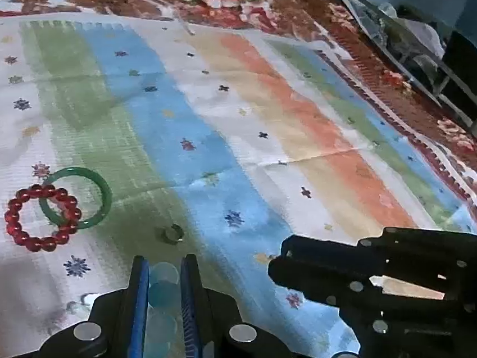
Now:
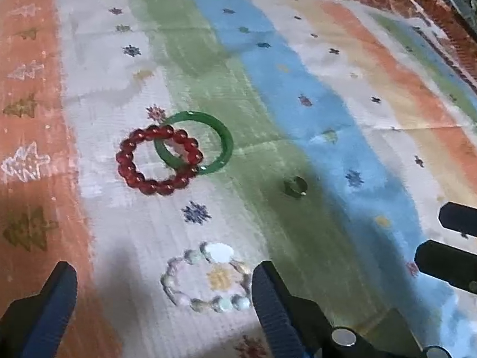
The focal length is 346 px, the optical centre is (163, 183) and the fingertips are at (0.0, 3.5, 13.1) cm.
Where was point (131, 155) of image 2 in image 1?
[17, 215]
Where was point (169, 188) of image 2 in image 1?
[51, 245]
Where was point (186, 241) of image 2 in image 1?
[68, 294]
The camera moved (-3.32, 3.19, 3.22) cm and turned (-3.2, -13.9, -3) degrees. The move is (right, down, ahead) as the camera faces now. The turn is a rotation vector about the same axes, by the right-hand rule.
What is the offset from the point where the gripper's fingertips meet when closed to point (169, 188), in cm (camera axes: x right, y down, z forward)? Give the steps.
Same point in image 1: (51, 245)
Lens distortion: too large to triangulate
Depth by eye ≈ 29.1 cm
Right of the camera = (x - centre x) * depth / focal length = (169 - 163) * 29.1 / 346 = 0.5 cm
Down from the camera = (y - centre y) * depth / focal length = (188 - 183) * 29.1 / 346 = 0.4 cm
From the fingertips = (right, down, depth) - fingertips = (0.5, 0.4, 29.1) - (0.0, 3.5, 13.1) = (0.5, -3.1, 16.0) cm
Between the fingers? no
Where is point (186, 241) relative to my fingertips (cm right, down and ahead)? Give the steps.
Same point in image 1: (68, 294)
Lens distortion: too large to triangulate
Depth by eye ≈ 26.3 cm
Right of the camera = (x - centre x) * depth / focal length = (186 - 163) * 26.3 / 346 = 1.7 cm
Down from the camera = (y - centre y) * depth / focal length = (241 - 183) * 26.3 / 346 = 4.4 cm
From the fingertips = (right, down, depth) - fingertips = (1.7, 4.4, 26.3) - (0.0, 3.5, 13.1) = (1.7, 0.9, 13.2) cm
Between the fingers? no
